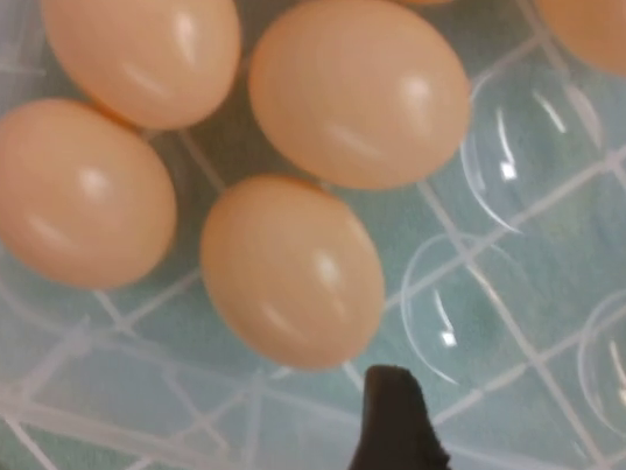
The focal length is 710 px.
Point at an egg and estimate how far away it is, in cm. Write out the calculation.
Location: (292, 266)
Edge pixels: (246, 180), (338, 364)
Apparent size = √((338 - 246)² + (364 - 180)²) = 206 px
True size ≈ 5.2 cm
Depth = focal length × true size / apparent size = 710 × 5.2 / 206 = 17.9 cm
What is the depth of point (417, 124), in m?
0.157
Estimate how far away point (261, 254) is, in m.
0.170
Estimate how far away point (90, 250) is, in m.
0.164
